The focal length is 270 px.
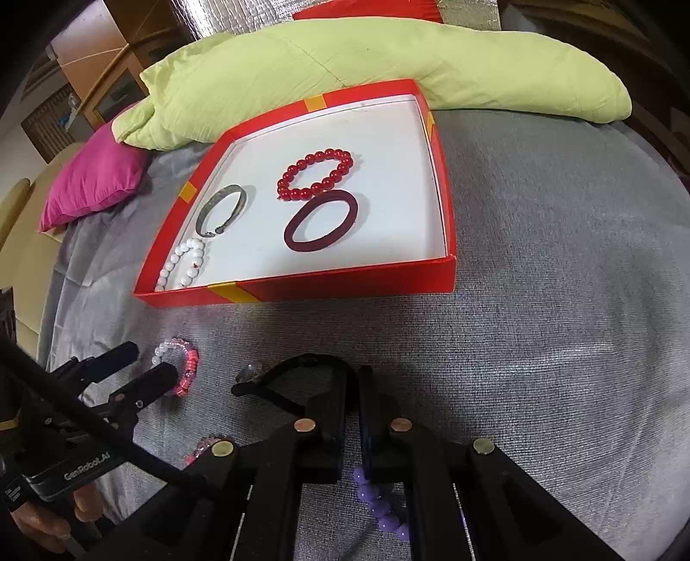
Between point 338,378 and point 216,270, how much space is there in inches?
5.63

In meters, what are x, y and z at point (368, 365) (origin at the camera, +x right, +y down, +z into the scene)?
(0.009, 0.028, 0.118)

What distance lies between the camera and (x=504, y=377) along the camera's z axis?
0.107 m

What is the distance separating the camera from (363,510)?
3.79 inches

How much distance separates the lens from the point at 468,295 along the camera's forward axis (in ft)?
0.427

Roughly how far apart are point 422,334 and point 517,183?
0.144m

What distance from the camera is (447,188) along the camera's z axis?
12.5cm

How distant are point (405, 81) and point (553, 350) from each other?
0.301 metres

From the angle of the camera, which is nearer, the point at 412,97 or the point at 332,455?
the point at 332,455

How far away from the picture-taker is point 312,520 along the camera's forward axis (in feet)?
0.322

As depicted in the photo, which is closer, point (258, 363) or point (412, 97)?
point (258, 363)

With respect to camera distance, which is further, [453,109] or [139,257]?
[139,257]

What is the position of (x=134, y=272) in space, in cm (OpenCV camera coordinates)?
(-27.2, -4.0, 25.2)

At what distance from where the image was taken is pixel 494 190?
0.159 meters

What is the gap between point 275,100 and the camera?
256 millimetres

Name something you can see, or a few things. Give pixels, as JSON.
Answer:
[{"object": "dark ring", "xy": [255, 372]}, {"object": "purple bracelet", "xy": [380, 505]}]

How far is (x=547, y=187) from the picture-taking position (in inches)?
5.90

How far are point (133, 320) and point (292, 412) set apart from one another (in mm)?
218
